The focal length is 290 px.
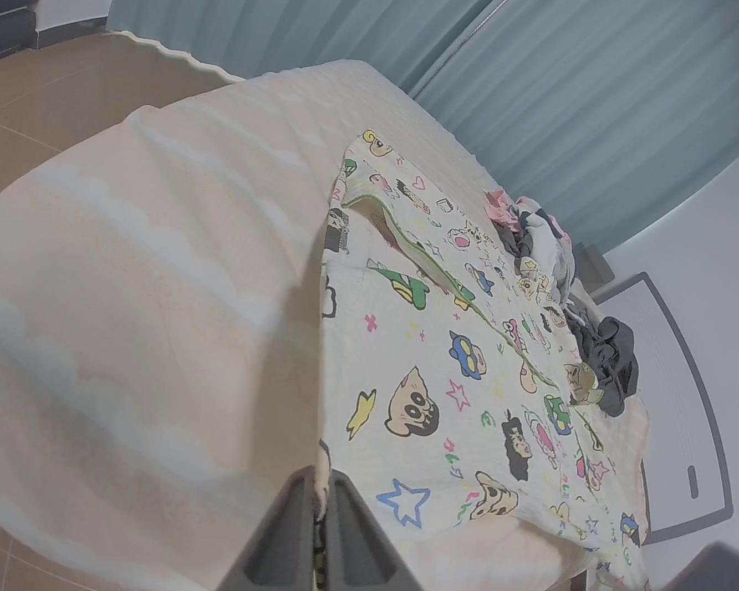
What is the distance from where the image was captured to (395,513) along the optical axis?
0.104 meters

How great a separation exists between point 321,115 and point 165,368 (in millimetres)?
387

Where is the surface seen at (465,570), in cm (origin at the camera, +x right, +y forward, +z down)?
(7.0, 13.4, 17.1)

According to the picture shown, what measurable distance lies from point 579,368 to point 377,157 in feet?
1.579

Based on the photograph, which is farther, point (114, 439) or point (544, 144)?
point (544, 144)

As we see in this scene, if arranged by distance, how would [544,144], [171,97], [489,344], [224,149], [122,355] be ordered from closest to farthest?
1. [122,355]
2. [224,149]
3. [489,344]
4. [171,97]
5. [544,144]

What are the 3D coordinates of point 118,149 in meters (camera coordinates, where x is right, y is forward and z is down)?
(-0.153, 0.129, -0.099)

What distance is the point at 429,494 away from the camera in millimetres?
118

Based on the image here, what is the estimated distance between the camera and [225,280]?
0.434 ft

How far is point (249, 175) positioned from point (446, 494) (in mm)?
236

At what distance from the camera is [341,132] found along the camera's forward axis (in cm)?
35.8

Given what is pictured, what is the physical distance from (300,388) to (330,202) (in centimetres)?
15.9

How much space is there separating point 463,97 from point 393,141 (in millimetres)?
1084

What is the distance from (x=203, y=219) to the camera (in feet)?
0.469

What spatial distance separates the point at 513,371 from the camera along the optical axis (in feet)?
0.868

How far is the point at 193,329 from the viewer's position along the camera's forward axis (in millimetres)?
108

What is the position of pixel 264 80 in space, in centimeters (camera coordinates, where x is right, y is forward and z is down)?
(-13.6, 34.0, -31.1)

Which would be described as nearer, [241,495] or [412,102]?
[241,495]

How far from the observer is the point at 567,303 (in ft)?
2.619

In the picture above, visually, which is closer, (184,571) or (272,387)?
(184,571)

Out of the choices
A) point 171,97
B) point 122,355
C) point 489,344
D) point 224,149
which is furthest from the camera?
point 171,97

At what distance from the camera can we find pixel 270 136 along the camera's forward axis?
0.244m

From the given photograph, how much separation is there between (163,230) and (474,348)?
23.2cm
